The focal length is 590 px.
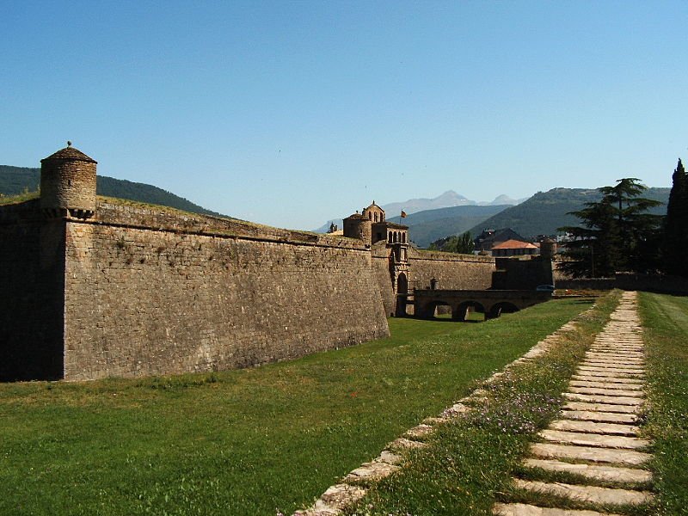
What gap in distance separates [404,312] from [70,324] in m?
37.0

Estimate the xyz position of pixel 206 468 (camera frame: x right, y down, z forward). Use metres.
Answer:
(-1.67, 2.55, 7.20)

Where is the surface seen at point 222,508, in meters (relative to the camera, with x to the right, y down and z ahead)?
(-1.21, 2.50, 5.91)

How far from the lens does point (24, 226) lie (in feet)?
54.6

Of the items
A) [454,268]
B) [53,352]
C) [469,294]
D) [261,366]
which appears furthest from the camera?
[454,268]

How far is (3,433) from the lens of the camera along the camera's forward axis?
31.4 feet

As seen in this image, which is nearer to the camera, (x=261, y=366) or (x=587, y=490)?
(x=587, y=490)

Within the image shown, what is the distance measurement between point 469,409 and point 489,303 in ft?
138

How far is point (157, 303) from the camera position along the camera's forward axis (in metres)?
18.5

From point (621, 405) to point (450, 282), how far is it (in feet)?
163

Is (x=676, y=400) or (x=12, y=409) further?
(x=12, y=409)

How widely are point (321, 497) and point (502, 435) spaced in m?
2.41

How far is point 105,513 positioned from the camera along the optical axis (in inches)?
240

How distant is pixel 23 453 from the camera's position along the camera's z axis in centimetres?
856

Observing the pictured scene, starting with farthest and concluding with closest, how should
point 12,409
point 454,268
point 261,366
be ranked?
point 454,268
point 261,366
point 12,409

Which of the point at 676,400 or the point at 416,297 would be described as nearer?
the point at 676,400

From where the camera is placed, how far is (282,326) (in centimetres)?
2498

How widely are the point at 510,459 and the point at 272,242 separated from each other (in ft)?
66.7

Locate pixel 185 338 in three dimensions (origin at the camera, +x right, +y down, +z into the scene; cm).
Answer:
(-515, 261, 1925)

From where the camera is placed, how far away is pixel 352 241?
110 ft

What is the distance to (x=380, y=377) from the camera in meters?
12.4

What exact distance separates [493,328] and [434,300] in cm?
3061

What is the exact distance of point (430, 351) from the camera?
15664 millimetres
